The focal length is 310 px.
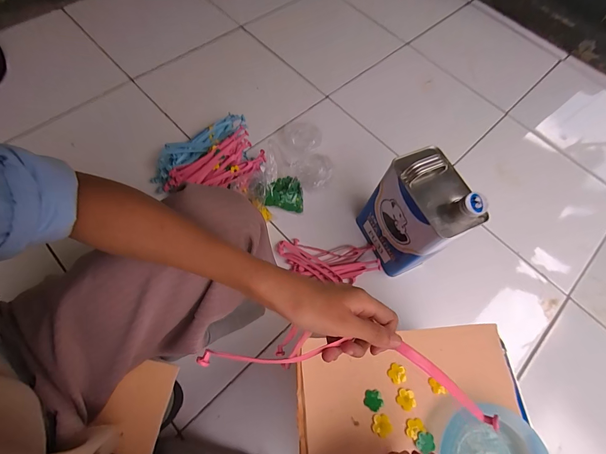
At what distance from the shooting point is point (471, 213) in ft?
1.668

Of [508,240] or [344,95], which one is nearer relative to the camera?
[508,240]

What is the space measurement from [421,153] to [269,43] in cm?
73.6

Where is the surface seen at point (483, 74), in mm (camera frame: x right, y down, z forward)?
(579, -496, 1022)

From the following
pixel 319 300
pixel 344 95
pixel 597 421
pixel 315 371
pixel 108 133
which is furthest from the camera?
pixel 344 95

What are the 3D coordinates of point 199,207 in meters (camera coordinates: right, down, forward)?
(-0.104, -0.020, 0.309)

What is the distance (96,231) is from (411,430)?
1.336 ft

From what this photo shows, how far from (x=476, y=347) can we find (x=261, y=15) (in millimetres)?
1109

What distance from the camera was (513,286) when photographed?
29.50 inches

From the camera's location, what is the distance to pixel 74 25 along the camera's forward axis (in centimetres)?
90.3

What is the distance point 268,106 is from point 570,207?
0.949 metres

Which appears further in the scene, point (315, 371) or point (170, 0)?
point (170, 0)

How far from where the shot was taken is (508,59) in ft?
3.398

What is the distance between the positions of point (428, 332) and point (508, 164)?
669mm

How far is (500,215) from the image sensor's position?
811 mm

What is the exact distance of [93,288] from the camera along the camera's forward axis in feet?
1.049

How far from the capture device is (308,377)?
391 millimetres

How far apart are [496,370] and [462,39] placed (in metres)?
1.055

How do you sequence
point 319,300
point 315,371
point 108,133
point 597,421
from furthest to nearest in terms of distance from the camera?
point 108,133 → point 597,421 → point 315,371 → point 319,300

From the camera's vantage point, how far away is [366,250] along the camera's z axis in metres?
0.726

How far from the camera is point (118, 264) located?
0.318 meters

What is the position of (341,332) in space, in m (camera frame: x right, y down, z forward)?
(0.030, 0.083, 0.249)
